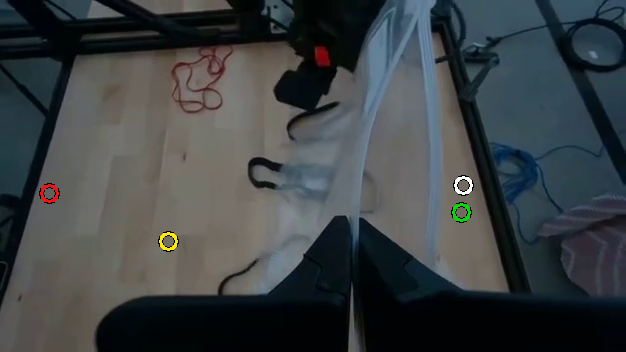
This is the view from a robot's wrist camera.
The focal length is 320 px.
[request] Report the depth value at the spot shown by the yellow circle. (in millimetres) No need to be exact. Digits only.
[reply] 478
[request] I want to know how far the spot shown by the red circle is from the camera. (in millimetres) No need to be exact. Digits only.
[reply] 512
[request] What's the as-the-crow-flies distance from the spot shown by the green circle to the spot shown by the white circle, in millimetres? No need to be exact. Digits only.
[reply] 46
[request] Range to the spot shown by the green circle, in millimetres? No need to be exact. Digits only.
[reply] 484
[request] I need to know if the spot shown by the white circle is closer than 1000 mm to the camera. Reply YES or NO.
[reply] YES
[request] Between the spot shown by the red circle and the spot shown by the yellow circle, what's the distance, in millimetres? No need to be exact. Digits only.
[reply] 226
